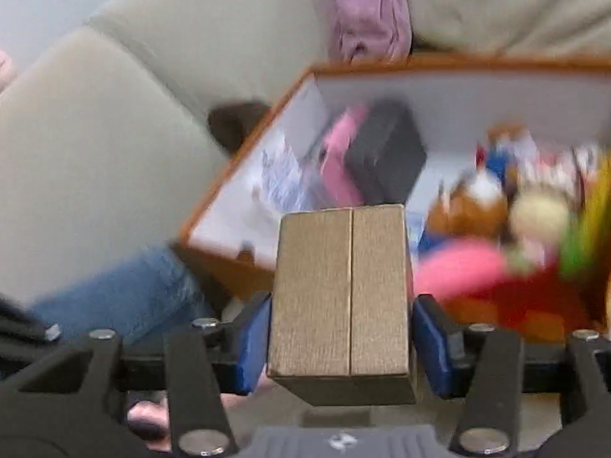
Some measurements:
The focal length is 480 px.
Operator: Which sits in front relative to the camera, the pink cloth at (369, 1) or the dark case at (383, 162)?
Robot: dark case
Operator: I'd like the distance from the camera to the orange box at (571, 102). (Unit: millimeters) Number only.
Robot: 337
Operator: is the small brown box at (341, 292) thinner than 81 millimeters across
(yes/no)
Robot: yes
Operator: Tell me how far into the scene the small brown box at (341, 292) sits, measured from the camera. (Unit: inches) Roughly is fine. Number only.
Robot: 5
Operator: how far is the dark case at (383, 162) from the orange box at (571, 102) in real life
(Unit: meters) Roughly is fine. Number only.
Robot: 0.16
